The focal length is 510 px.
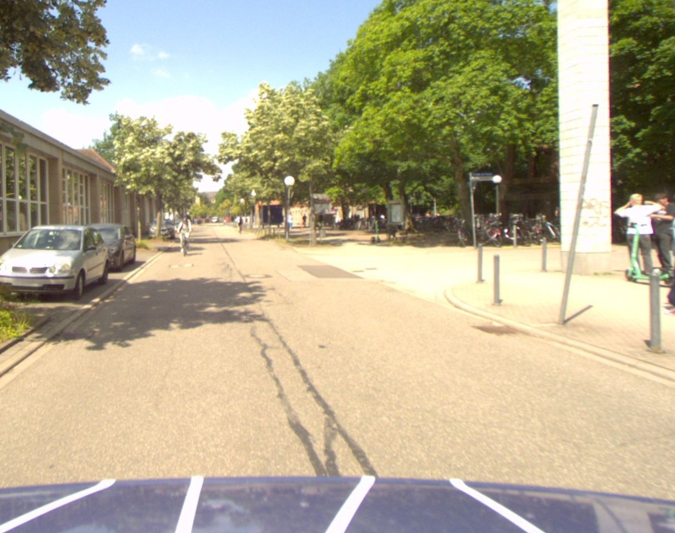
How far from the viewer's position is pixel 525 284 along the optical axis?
40.8 feet

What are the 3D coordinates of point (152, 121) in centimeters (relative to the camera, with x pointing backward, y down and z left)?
(-2998, -928, 1182)

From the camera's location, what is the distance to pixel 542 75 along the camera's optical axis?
69.2 ft

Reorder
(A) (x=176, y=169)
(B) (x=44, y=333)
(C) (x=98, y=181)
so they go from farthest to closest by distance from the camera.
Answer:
(A) (x=176, y=169) → (C) (x=98, y=181) → (B) (x=44, y=333)

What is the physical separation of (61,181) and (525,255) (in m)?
17.6

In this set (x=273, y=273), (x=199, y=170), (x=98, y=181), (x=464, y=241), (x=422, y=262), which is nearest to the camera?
(x=273, y=273)

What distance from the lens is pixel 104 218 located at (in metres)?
29.1

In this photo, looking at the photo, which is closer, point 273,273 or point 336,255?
point 273,273

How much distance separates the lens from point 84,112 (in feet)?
27.7

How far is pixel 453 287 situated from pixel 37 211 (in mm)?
15182

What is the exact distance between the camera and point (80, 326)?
771 centimetres

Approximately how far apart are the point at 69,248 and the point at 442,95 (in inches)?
576

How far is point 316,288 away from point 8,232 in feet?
34.6

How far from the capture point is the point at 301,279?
44.5ft

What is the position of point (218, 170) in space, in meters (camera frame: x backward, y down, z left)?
(-33.36, -6.56, 8.22)

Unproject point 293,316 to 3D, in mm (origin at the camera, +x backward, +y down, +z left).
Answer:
(-8607, 827, 811)

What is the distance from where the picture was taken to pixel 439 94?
65.4 feet

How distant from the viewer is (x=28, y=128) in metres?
14.9

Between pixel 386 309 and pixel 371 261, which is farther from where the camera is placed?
pixel 371 261

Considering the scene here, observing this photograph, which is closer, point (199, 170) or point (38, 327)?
point (38, 327)

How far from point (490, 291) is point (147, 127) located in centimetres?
2587

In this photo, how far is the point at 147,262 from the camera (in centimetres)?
1797

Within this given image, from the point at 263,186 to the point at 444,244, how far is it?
71.3ft
